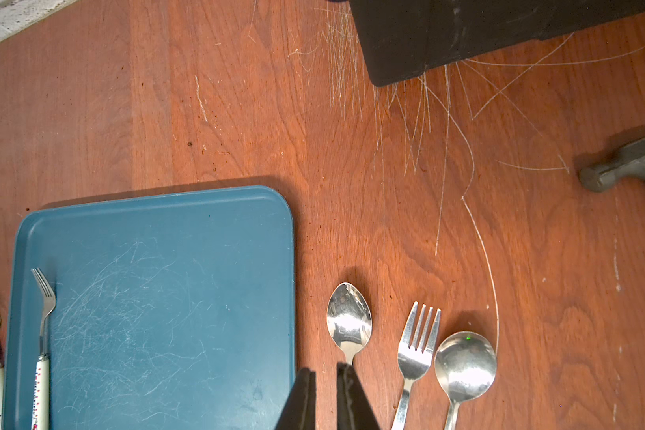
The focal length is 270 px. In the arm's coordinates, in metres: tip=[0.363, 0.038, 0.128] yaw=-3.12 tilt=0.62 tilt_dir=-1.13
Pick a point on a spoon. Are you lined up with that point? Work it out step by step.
Spoon: pixel (350, 319)
Going straight down, the gripper lands at: (332, 385)
Offset right in the picture ≈ -0.015 m (as if seen from straight overhead; perspective puts the point's pixel right of the landing spot)
Offset up in the picture ≈ 0.001 m
Picture right, in the arm's axes = (cos(yaw), sin(yaw)) = (cos(-3.12), sin(-3.12)) = (-1.000, -0.022)
Picture up, in the arm's axes = (-sin(yaw), cos(yaw)) = (0.022, -1.000)
Move = offset right · picture right + offset up · picture up = -0.015 · (-1.000, -0.022) + 0.001 · (0.022, -1.000) = (0.015, -0.001) m
Target = tip + move = (0.363, 0.038) + (0.015, -0.001) = (0.378, 0.037) m
Distance to move = √(0.015² + (-0.001)²) = 0.015 m
Lined up (within 0.02 m)? 0.015 < 0.02, so yes
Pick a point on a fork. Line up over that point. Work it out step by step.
Fork: pixel (40, 415)
Going straight down, the gripper lands at: (332, 385)
Offset right in the picture ≈ -0.370 m
Offset up in the picture ≈ -0.123 m
Picture right, in the arm's axes = (cos(yaw), sin(yaw)) = (cos(-3.12), sin(-3.12)) = (-1.000, -0.022)
Picture up, in the arm's axes = (-sin(yaw), cos(yaw)) = (0.022, -1.000)
Move = offset right · picture right + offset up · picture up = -0.370 · (-1.000, -0.022) + (-0.123) · (0.022, -1.000) = (0.367, 0.131) m
Target = tip + move = (0.363, 0.038) + (0.367, 0.131) = (0.730, 0.169) m
Distance to move = √(0.367² + 0.131²) = 0.390 m
Lined up before the move (within 0.02 m)? 0.390 ≥ 0.02, so no
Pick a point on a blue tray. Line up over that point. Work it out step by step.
Blue tray: pixel (171, 319)
Going straight down, the gripper lands at: (332, 385)
Offset right in the picture ≈ -0.194 m
Offset up in the picture ≈ -0.014 m (as if seen from straight overhead; perspective puts the point's pixel above the landing spot)
Picture right, in the arm's axes = (cos(yaw), sin(yaw)) = (cos(-3.12), sin(-3.12)) = (-1.000, -0.022)
Picture up, in the arm's axes = (-sin(yaw), cos(yaw)) = (0.022, -1.000)
Move = offset right · picture right + offset up · picture up = -0.194 · (-1.000, -0.022) + (-0.014) · (0.022, -1.000) = (0.194, 0.018) m
Target = tip + move = (0.363, 0.038) + (0.194, 0.018) = (0.557, 0.056) m
Distance to move = √(0.194² + 0.018²) = 0.195 m
Lined up before the move (within 0.02 m)? 0.195 ≥ 0.02, so no
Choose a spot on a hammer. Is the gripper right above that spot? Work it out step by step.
Hammer: pixel (642, 160)
Going straight down, the gripper lands at: (332, 385)
Offset right in the picture ≈ 0.156 m
Offset up in the picture ≈ 0.097 m
Picture right, in the arm's axes = (cos(yaw), sin(yaw)) = (cos(-3.12), sin(-3.12)) = (-1.000, -0.022)
Picture up, in the arm's axes = (-sin(yaw), cos(yaw)) = (0.022, -1.000)
Move = offset right · picture right + offset up · picture up = 0.156 · (-1.000, -0.022) + 0.097 · (0.022, -1.000) = (-0.154, -0.100) m
Target = tip + move = (0.363, 0.038) + (-0.154, -0.100) = (0.209, -0.062) m
Distance to move = √((-0.154)² + (-0.100)²) = 0.184 m
Lined up (within 0.02 m)? 0.184 ≥ 0.02, so no
